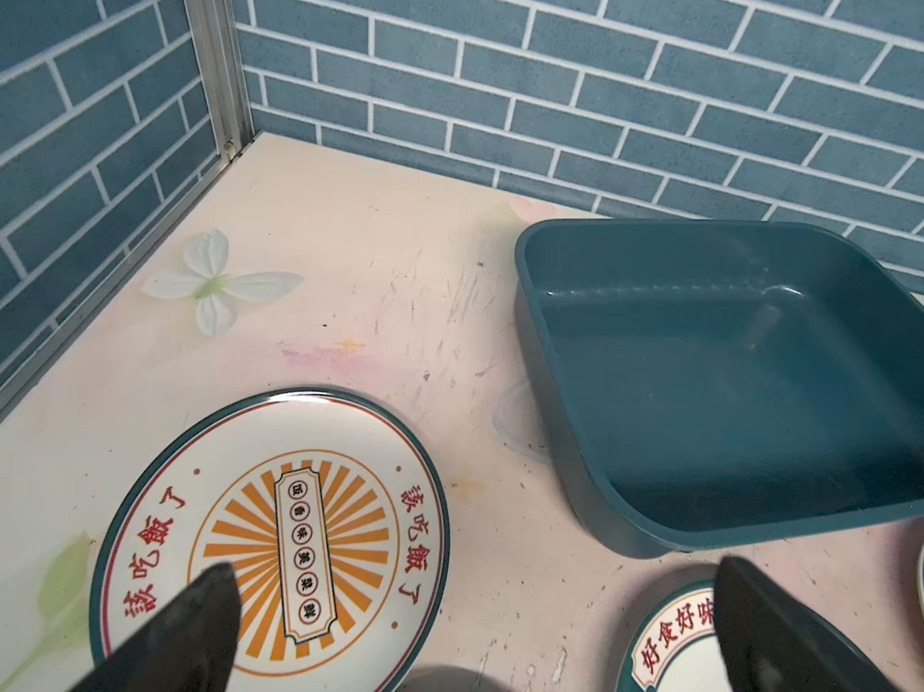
[request] Which half of a non-mirrored copy of this photo contains the teal-rimmed plate at (298, 489), right or left?
[reply] left
[request] If this photo were flipped top-to-bottom, on which side would the teal-rimmed plate at (298, 489) appear, right or left?
[reply] left
